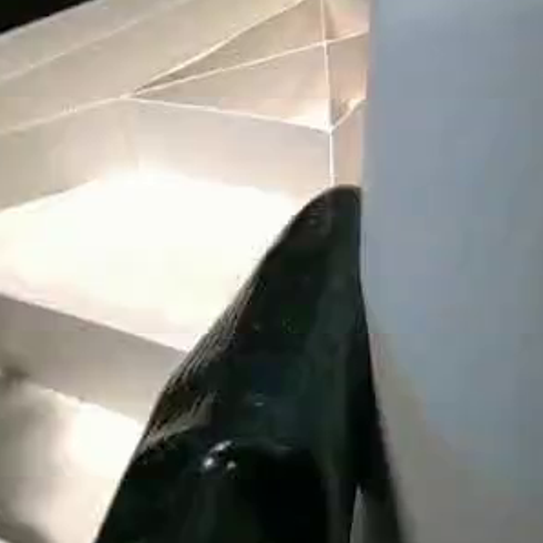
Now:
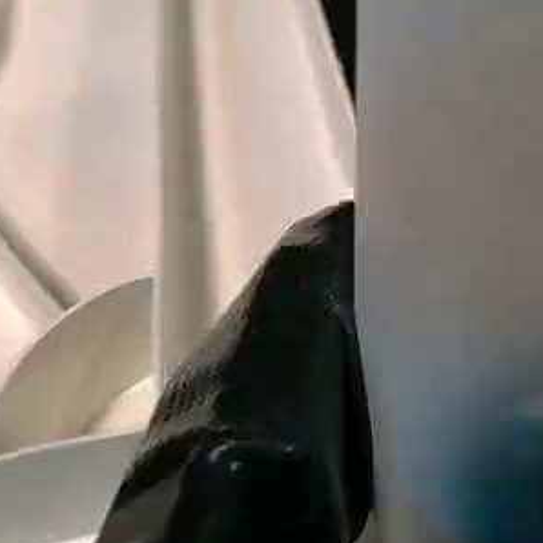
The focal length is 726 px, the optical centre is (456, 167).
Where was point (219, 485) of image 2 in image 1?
on the gripper
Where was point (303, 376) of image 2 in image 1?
on the gripper
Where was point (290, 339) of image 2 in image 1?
on the gripper
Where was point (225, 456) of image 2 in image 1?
on the gripper
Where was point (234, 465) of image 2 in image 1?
on the gripper
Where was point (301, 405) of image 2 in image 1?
on the gripper
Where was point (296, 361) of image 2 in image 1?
on the gripper
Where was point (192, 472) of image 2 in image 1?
on the gripper
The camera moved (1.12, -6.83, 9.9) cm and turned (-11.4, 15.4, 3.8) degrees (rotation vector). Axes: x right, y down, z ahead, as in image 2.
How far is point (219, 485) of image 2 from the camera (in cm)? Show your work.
Match in image 1: it moves with the camera, so can't triangulate
Depth by eye ≈ 5.1 cm
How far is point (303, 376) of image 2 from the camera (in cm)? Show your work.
Match in image 1: it moves with the camera, so can't triangulate
Depth by eye ≈ 6.1 cm
